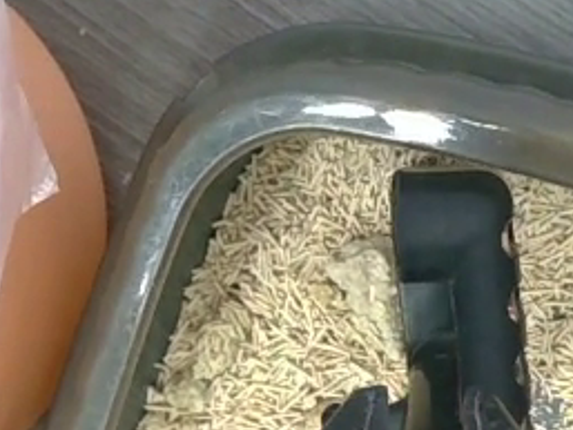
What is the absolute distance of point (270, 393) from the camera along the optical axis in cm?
29.9

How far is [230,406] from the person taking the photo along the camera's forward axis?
301 mm

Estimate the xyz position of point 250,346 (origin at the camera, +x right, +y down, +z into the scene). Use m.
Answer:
(-0.012, 0.045, 0.299)

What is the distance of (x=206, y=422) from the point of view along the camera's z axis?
302 mm

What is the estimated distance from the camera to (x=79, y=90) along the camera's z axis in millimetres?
343

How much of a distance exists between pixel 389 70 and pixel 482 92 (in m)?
0.023

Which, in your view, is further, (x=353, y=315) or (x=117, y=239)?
(x=353, y=315)

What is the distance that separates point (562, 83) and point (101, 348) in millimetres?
137

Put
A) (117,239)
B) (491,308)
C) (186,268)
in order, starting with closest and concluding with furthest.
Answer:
(491,308), (117,239), (186,268)

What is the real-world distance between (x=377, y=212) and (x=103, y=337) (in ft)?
0.331

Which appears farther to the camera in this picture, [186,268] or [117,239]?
[186,268]

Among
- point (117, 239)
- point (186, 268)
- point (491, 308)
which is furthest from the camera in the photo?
point (186, 268)

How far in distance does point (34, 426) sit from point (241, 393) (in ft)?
0.282

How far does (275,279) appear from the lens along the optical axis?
29.7 cm

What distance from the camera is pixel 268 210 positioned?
0.301m

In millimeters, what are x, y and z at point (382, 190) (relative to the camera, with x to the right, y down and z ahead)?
(32, -8, 292)

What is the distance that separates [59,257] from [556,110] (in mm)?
162

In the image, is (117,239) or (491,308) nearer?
(491,308)

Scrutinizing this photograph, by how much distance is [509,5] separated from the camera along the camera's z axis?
1.007 ft

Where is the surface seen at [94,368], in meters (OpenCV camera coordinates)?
(-0.049, 0.041, 0.237)

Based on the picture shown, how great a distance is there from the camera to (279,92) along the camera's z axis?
0.689 ft

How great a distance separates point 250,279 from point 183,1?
0.107 meters

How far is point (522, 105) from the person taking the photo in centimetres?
20.0
